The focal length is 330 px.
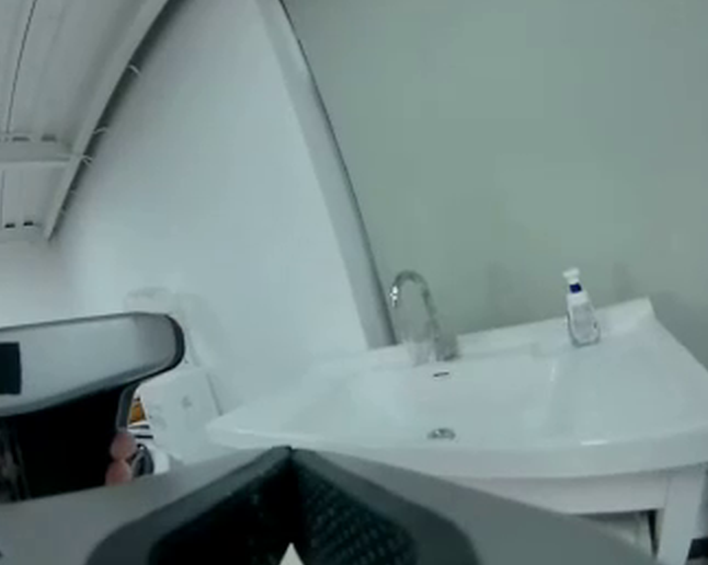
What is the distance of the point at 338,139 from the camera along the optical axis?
118.4 centimetres

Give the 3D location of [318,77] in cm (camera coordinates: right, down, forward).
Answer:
(-12.0, -80.6, 118.2)

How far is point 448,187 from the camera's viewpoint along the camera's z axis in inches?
40.13

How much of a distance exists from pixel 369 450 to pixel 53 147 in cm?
323.0

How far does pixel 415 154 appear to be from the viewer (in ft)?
3.457

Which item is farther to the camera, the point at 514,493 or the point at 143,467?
the point at 143,467

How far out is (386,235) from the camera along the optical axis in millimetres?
1150

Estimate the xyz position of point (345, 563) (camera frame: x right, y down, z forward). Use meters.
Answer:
(0.000, 0.076, 0.073)

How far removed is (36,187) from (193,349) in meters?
2.790

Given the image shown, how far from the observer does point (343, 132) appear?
1.172 metres

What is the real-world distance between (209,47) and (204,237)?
2.979 ft

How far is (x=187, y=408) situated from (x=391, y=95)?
1665 mm

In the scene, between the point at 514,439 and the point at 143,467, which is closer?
the point at 514,439

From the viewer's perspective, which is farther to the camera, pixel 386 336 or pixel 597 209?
pixel 386 336

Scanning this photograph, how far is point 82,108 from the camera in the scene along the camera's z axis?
186.3cm

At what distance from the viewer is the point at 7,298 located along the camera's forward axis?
259.8 cm

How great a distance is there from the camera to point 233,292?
4.589 ft
